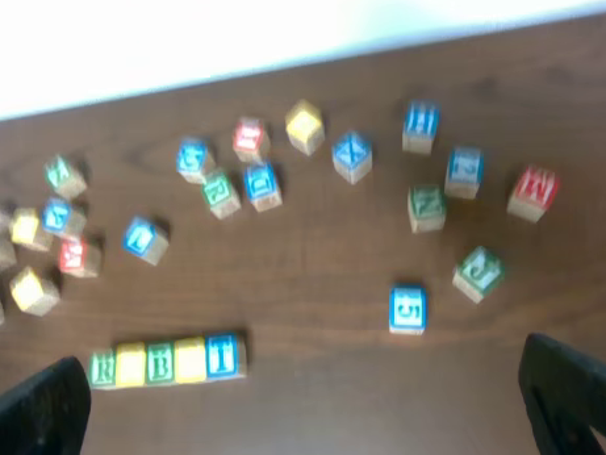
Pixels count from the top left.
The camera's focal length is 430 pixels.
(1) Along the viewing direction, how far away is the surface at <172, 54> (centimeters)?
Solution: Roughly 51.3 cm
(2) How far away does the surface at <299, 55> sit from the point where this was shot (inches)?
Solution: Roughly 20.7 in
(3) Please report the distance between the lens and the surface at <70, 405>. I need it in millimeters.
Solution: Roughly 81 mm
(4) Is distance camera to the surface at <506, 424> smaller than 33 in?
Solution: Yes
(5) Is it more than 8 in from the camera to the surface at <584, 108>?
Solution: Yes
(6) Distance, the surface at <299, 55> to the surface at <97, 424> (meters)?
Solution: Roughly 0.468 m
